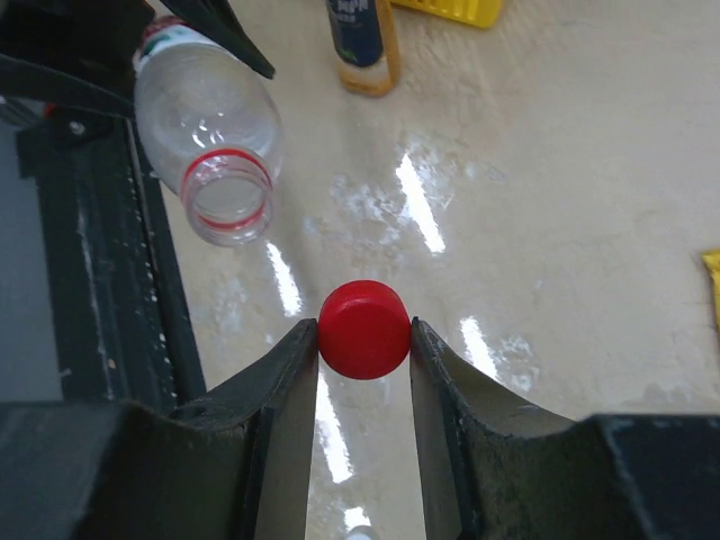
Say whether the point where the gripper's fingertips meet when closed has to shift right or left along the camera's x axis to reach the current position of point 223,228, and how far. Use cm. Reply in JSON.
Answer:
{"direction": "left", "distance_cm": 4.9}

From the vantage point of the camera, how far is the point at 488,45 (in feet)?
1.526

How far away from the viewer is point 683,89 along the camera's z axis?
425mm

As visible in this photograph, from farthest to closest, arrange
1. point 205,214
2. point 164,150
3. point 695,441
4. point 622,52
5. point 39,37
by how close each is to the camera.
point 622,52
point 39,37
point 164,150
point 205,214
point 695,441

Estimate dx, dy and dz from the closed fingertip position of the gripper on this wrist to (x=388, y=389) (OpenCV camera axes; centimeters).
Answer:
(1.9, 8.3, 24.5)

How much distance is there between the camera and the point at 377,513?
0.371 metres

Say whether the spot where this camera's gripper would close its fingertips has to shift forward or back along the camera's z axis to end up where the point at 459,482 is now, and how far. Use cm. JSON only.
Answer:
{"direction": "back", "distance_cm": 8.8}

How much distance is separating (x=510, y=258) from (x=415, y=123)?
0.557 ft

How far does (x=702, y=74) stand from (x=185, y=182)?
50.4 cm

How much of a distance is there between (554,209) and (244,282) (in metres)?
0.305

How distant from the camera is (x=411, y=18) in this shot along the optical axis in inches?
19.15

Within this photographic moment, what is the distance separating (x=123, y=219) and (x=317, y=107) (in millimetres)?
241

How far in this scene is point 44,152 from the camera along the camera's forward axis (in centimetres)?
50.3

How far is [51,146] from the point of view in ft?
1.650

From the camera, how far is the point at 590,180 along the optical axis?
1.362 ft

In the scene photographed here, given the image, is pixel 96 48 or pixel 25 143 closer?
pixel 96 48

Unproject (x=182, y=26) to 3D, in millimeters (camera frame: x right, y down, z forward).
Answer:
(-95, -128, 223)

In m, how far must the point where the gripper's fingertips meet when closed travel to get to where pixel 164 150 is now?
0.112

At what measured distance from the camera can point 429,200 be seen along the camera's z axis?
0.432m

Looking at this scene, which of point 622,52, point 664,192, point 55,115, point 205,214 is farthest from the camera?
point 55,115

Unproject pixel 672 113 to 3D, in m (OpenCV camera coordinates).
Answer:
(0.292, -0.157, 0.420)

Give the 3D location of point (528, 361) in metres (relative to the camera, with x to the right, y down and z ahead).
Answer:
(0.139, 0.074, 0.384)

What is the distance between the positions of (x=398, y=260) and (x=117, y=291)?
0.288m

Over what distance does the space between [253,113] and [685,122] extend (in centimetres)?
42.7

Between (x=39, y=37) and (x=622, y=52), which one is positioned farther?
(x=622, y=52)

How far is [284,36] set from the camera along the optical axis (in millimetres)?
504

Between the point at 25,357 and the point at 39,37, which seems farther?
the point at 25,357
